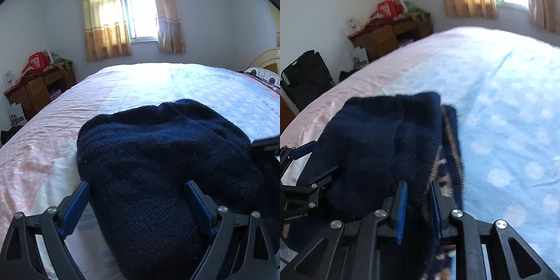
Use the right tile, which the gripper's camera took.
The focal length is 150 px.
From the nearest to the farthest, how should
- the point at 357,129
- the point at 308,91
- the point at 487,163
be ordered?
1. the point at 487,163
2. the point at 357,129
3. the point at 308,91

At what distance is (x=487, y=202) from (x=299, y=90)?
191.5cm

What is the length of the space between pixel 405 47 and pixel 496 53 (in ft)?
1.49

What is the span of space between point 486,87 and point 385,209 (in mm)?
303

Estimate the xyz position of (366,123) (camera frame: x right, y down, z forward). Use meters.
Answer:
(-0.079, -0.024, 0.208)

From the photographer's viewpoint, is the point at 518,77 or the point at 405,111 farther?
the point at 518,77

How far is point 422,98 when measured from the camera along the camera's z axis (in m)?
0.21

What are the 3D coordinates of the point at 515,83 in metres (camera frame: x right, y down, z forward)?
(0.227, -0.138, 0.276)

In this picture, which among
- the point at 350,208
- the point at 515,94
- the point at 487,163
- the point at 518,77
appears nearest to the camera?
the point at 350,208

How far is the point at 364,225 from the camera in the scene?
6.3 centimetres

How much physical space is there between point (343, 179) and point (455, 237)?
0.15m

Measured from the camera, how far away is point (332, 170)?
16.0cm

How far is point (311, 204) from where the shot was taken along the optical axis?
117 millimetres

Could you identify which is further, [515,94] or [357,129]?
[515,94]

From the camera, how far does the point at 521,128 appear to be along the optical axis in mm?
195

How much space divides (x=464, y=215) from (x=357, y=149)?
15.5 cm

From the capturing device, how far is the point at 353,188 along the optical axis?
0.15 metres

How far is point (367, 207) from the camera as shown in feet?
0.43

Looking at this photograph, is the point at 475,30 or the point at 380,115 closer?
the point at 380,115

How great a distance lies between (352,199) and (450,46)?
25.76 inches

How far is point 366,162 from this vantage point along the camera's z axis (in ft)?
0.54

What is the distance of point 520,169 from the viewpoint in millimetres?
155

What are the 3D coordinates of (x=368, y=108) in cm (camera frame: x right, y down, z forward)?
(-8.8, -5.4, 23.5)
